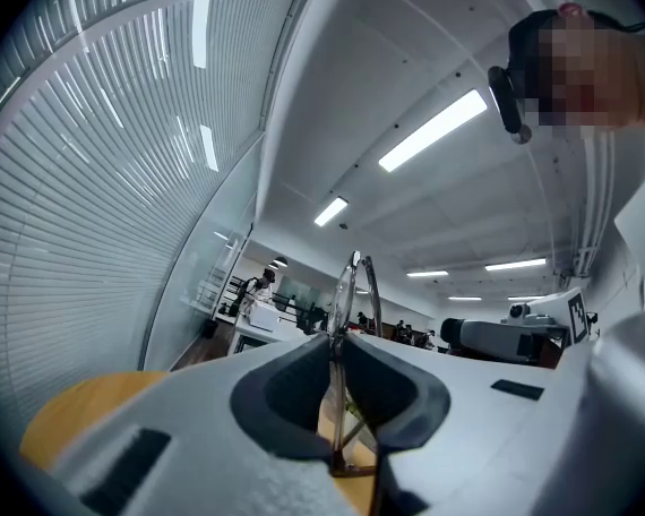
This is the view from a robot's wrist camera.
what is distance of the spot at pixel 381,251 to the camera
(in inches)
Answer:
Estimated at 212.7 in.
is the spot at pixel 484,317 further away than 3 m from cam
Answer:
Yes.
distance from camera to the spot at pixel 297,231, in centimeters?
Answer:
470.6 cm, roughly.
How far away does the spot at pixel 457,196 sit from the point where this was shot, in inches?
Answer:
It's about 97.3 in away.
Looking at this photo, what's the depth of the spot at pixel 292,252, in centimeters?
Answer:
Approximately 463.1 cm.
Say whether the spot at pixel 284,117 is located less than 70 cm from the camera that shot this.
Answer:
No.
